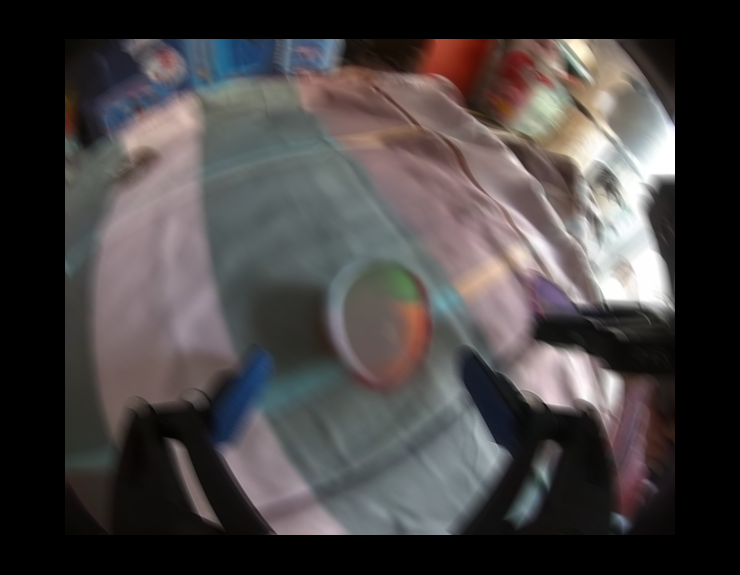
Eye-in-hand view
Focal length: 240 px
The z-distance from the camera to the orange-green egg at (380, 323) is 126mm.
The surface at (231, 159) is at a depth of 186mm.
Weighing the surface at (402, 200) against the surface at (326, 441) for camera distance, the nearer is the surface at (326, 441).
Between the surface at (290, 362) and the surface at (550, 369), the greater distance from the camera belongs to the surface at (550, 369).
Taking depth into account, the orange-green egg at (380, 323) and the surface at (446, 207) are 152mm apart.
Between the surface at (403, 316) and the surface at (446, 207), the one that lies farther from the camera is the surface at (446, 207).
